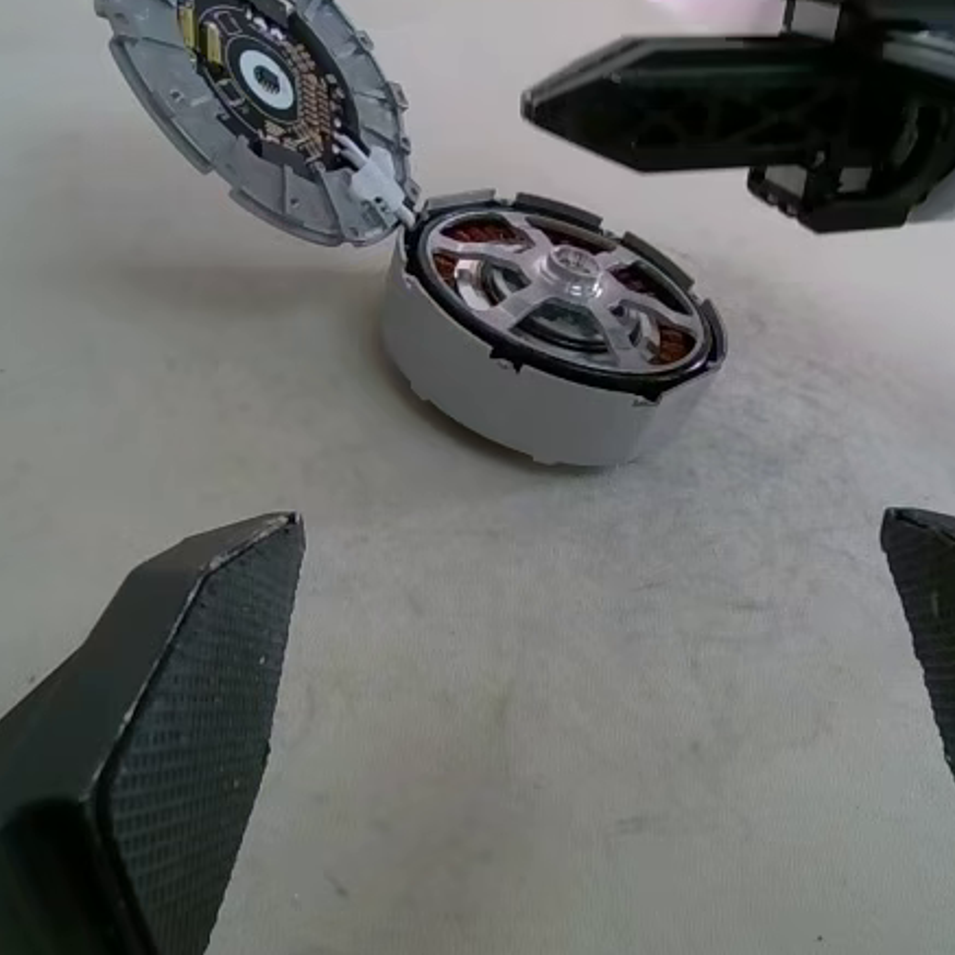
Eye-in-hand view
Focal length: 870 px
What's the round silver-grey motor housing at pixel (553, 335)'s width? Answer in cm. Just the number.
8
How distant is the round silver-grey motor housing at pixel (553, 335) from the lid at pixel (232, 42)? Answer in cm. Just the number.
10
